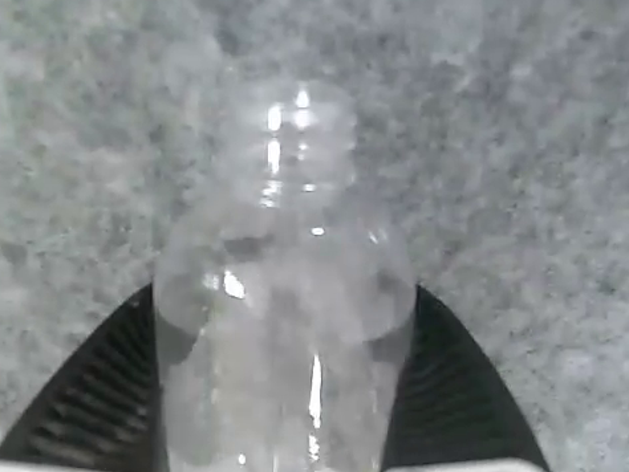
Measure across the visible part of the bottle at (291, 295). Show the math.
Physical size ≈ 4.9 cm
Endpoints: (154, 295), (414, 295)
Size in pixels = 414 − 154 = 260 px
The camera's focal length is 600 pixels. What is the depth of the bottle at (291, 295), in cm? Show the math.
Distance = focal length × physical size ÷ size in pixels = 600 × 4.9 ÷ 260 = 11.3 cm
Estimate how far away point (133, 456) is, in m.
0.08
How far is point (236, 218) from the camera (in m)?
0.11
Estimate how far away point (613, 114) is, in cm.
11.1
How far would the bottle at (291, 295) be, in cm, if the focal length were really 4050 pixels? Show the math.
Distance = focal length × physical size ÷ size in pixels = 4050 × 4.9 ÷ 260 = 76.3 cm
